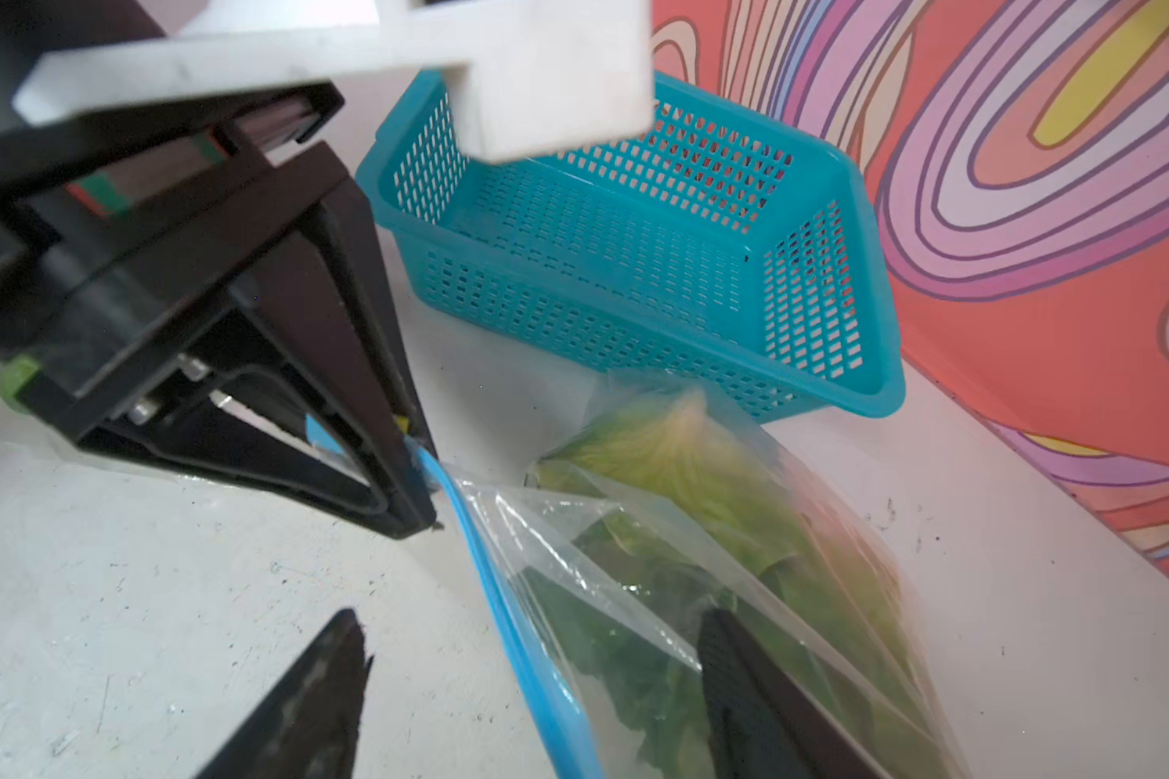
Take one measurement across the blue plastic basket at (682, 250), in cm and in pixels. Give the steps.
Real size ≈ 36.1 cm
Edge pixels: (376, 137), (893, 310)
Size in pixels = √((893 - 376)² + (310 - 137)²) = 545 px
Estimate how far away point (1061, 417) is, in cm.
46.6
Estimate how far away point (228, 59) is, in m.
0.073
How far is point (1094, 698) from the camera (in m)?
0.362
